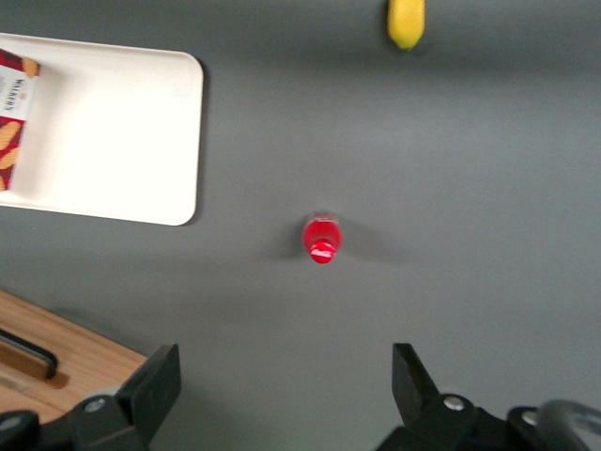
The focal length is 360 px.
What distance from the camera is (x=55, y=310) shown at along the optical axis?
2.038 feet

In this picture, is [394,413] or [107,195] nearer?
[107,195]

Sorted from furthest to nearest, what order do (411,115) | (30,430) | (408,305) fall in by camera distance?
(408,305) > (411,115) > (30,430)

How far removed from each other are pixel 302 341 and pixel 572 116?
1.820ft

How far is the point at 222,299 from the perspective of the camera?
607 millimetres

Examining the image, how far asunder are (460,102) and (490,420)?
54.6cm

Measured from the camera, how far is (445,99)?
0.550 metres

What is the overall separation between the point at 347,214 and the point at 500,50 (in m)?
0.335

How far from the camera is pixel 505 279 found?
58.8cm

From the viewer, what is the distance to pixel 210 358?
2.048ft

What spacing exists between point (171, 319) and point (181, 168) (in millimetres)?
257

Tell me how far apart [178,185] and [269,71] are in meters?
0.228

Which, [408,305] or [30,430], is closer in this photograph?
[30,430]

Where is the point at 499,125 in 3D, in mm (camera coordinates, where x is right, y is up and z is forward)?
(299, 155, 553)

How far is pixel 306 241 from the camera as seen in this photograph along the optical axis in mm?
488

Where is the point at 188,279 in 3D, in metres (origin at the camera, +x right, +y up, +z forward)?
(-0.194, -0.089, 0.604)

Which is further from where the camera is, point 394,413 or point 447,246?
point 394,413

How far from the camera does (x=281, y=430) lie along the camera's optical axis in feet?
2.104

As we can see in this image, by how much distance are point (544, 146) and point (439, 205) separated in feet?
0.602

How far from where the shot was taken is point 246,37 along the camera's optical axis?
54.5cm

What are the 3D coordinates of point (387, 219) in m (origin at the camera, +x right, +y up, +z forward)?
(0.132, 0.011, 0.579)

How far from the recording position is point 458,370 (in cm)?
61.4

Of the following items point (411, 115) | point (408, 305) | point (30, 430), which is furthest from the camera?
point (408, 305)
